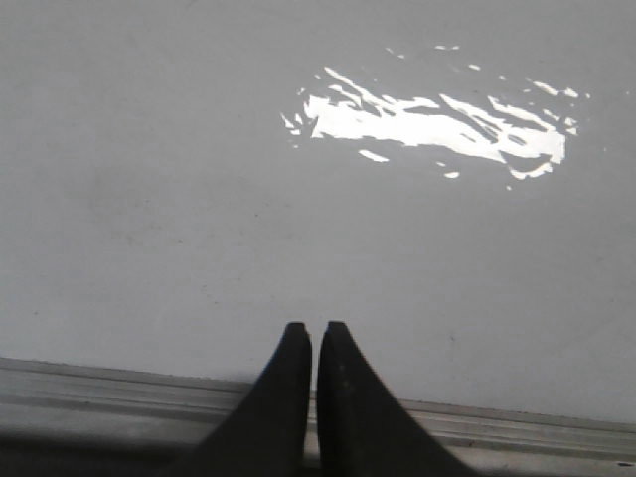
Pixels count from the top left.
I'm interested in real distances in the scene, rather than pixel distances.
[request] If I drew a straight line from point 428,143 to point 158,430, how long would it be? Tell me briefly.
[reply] From point 428,143 to point 158,430 it is 0.124 m.
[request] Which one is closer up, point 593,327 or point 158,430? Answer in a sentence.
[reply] When point 593,327 and point 158,430 are compared by distance to the camera, the closer is point 158,430.
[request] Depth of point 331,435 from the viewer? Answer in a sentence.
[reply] In this image, the depth of point 331,435 is roughly 0.087 m.
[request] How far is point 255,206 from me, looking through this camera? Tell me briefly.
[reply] Measured from the camera, point 255,206 is 0.159 m away.
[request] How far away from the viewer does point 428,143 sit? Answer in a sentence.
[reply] Seen from the camera, point 428,143 lies at a depth of 0.171 m.
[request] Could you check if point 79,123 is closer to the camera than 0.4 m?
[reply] yes
